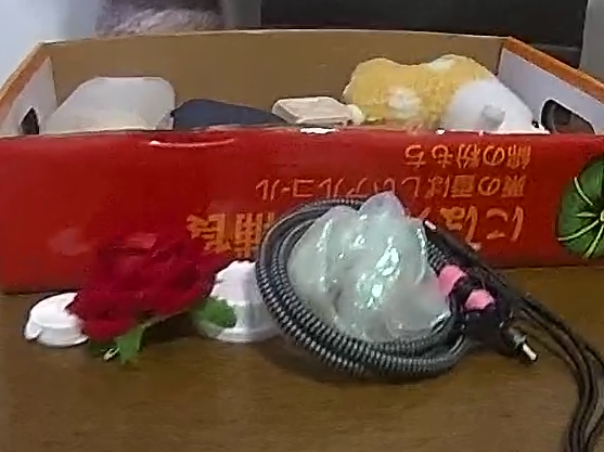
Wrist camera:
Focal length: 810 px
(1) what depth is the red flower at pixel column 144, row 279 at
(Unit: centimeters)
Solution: About 29.1 centimeters
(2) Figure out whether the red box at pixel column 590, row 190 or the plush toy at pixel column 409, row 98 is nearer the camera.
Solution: The red box
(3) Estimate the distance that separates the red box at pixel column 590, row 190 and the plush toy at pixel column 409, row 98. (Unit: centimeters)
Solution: About 17.0 centimeters
